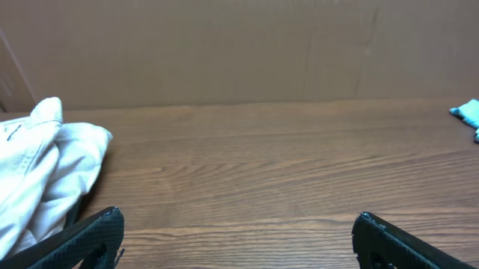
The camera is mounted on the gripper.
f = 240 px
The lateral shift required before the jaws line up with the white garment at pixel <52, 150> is 22.8 cm to the left.
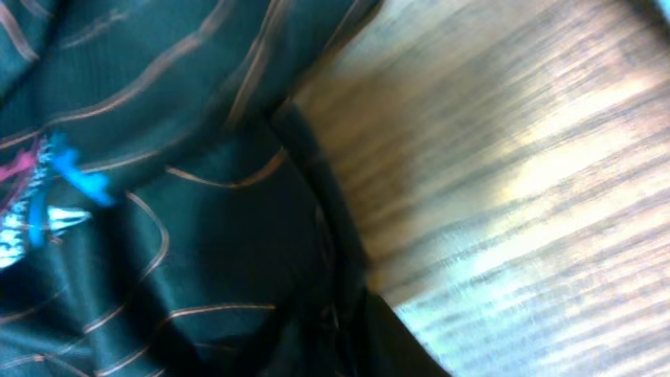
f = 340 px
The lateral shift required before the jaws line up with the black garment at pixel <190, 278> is 3.6 cm to the left.
